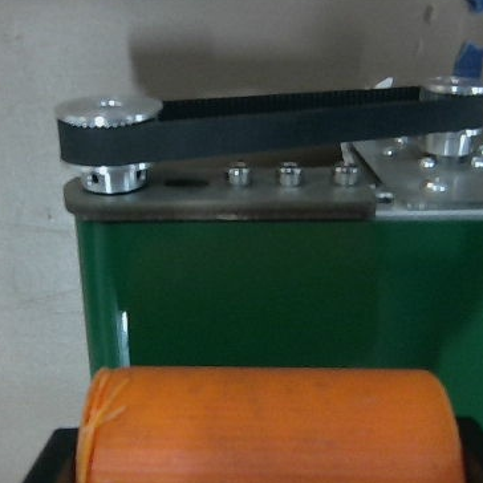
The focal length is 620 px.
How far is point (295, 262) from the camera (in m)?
0.164
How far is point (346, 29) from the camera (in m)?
0.210
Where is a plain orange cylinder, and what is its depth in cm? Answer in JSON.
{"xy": [198, 450], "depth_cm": 13.6}
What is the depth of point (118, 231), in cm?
16.1
